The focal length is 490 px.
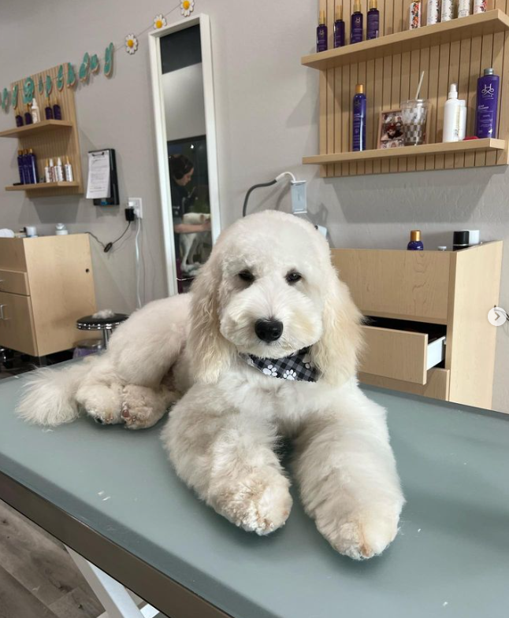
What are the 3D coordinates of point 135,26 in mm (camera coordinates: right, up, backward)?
(-716, 1698, -2957)

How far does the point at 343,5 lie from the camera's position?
209 centimetres

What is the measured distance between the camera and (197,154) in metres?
2.78

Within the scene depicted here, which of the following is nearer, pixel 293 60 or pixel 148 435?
pixel 148 435

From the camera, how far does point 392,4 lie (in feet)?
6.41

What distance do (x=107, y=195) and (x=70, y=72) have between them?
3.10 feet

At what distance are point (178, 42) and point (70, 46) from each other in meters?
1.15

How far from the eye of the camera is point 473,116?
187 centimetres

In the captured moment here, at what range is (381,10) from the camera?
6.51 feet

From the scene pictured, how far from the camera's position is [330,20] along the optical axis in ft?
7.01

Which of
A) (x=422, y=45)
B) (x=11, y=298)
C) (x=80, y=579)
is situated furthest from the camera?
(x=11, y=298)

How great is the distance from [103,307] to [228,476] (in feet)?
10.5

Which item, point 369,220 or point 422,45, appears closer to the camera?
point 422,45

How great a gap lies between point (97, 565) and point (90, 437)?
331mm

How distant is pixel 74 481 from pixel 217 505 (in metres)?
0.31

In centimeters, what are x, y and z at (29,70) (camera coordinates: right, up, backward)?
(-174, 185, -381)

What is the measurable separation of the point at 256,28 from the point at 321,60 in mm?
610

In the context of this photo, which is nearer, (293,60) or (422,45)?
(422,45)

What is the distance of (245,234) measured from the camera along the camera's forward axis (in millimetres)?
818

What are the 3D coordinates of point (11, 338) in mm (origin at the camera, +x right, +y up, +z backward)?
(-1754, -210, -3555)

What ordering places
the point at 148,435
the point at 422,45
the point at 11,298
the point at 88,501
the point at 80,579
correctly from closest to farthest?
the point at 88,501 → the point at 148,435 → the point at 80,579 → the point at 422,45 → the point at 11,298

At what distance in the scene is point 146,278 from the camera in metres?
3.29

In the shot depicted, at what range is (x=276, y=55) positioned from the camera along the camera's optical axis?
239 cm
